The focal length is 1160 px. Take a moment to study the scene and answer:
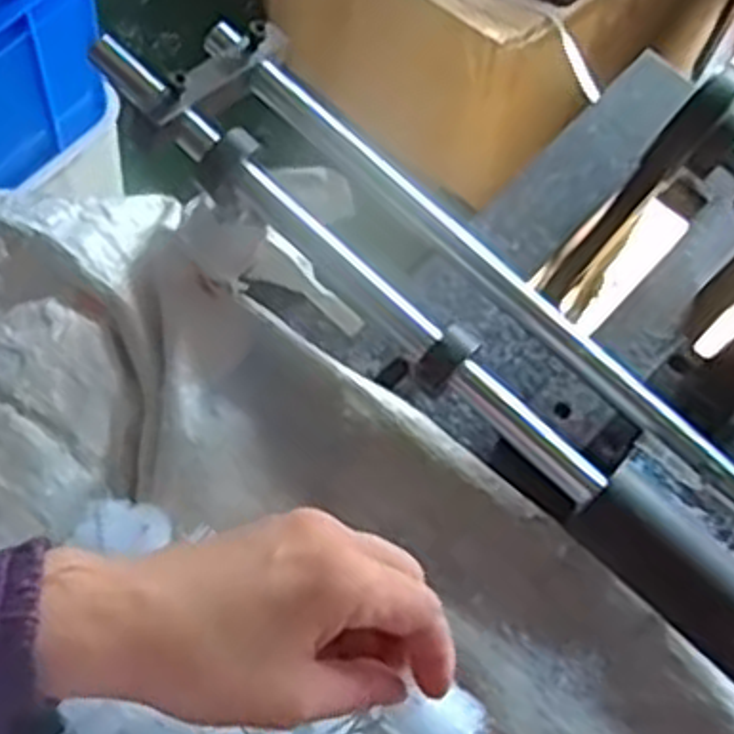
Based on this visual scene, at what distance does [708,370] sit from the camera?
1.985 ft

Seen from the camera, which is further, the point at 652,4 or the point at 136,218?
the point at 652,4

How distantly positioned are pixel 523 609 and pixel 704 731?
0.096 m

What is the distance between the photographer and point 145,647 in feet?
1.197

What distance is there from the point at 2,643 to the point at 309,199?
29.6 centimetres

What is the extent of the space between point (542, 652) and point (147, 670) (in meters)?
0.275

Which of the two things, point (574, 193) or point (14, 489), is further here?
point (574, 193)

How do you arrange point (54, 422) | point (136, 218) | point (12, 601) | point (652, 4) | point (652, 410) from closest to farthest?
point (12, 601) < point (652, 410) < point (54, 422) < point (136, 218) < point (652, 4)

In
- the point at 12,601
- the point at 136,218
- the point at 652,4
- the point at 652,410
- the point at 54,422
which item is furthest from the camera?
the point at 652,4

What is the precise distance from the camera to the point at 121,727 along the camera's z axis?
49.5 cm

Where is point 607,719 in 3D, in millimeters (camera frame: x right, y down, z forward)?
(113, 168, 580)

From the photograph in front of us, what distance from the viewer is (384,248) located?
0.599 m

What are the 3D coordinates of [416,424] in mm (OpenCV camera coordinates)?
(24, 28, 595)

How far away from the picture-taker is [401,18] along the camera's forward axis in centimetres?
118.4

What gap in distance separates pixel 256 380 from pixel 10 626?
26.7cm

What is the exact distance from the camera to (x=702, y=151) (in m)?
0.575

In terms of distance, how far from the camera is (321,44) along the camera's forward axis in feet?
4.119

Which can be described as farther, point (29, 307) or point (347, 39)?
point (347, 39)

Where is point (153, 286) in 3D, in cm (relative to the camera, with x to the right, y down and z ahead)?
(-11.8, -4.4, 62.9)

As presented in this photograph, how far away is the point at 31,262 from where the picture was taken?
64.3 centimetres

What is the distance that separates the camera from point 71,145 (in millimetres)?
1093

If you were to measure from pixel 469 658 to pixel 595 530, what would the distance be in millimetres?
119

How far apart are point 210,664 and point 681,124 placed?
35.0cm
